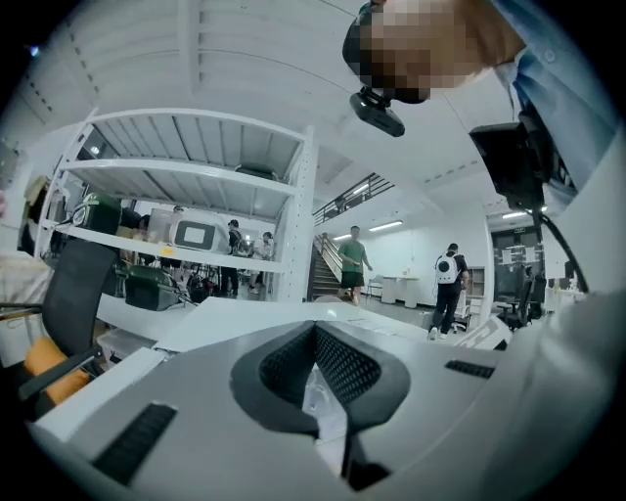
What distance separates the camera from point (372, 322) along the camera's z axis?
0.998 feet

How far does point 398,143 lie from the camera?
1653 millimetres

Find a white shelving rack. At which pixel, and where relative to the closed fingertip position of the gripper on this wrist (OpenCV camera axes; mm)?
(195, 186), offset (-752, -464, 643)

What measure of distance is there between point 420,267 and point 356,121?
11.369 feet

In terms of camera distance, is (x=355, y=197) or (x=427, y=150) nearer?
(x=427, y=150)

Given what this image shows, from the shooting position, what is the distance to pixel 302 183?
2.581 ft

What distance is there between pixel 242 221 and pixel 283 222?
4917 mm

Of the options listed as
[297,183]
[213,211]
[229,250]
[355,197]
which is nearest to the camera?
[297,183]

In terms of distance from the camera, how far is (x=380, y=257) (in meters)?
4.27

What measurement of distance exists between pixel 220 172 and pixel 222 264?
455 mm

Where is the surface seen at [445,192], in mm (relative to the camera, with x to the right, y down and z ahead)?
(2791, -1234, 2369)

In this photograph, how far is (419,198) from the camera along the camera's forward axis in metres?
2.46

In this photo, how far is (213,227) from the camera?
2.392 ft

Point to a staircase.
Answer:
(328,257)

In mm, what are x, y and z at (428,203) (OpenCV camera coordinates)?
(2423, -1000, 2541)

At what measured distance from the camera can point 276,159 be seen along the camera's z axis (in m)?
1.07

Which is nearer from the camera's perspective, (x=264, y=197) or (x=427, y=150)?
(x=264, y=197)

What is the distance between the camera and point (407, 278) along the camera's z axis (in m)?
3.28

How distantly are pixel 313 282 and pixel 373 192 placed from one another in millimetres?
2979
